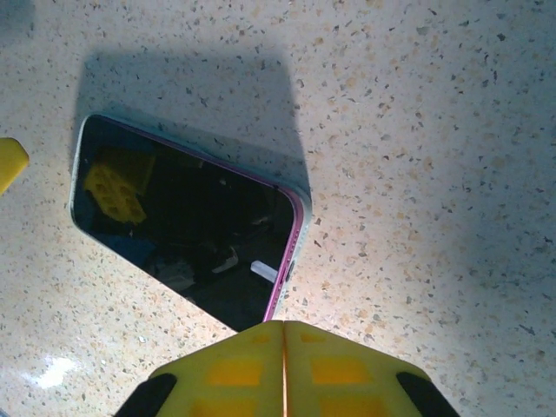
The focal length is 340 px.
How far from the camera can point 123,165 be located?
0.19 m

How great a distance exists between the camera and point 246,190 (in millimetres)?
150

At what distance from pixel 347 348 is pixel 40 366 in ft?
0.90

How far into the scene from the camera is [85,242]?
0.22 m

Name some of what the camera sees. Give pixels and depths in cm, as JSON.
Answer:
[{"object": "yellow scrap", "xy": [8, 162], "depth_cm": 17.6}]

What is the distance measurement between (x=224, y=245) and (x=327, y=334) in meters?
0.09

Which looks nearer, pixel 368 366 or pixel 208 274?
pixel 368 366

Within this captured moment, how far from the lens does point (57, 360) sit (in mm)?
241

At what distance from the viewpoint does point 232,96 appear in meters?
0.17

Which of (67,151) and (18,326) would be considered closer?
(67,151)

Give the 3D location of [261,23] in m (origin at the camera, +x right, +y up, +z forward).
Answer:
(-0.009, 0.090, 0.161)

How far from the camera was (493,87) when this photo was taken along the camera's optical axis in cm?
12.4

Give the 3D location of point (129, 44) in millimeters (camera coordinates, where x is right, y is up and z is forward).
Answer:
(-87, 97, 196)

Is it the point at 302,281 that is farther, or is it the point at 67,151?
the point at 67,151

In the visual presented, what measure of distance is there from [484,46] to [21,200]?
0.977 ft

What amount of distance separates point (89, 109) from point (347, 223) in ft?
0.58

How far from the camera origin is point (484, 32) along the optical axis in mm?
125

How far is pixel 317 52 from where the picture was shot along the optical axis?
0.15 metres
